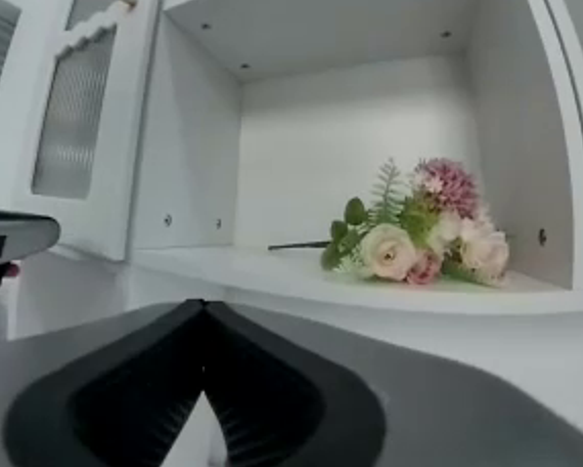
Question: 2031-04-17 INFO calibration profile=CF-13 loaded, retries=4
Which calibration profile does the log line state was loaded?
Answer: CF-13

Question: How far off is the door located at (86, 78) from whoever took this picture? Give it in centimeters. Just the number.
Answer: 33

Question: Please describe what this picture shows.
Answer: A bouquet of pink and cream flowers with green leaves lies inside a white cabinet, with dark gripper fingers in the foreground.

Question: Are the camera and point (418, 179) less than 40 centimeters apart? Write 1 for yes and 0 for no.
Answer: 1

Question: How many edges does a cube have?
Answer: A cube has twelve edges.

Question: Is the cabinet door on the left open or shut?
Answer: Open

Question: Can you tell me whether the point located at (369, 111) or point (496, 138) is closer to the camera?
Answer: point (496, 138)

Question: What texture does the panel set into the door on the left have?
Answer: Vertical ribbing

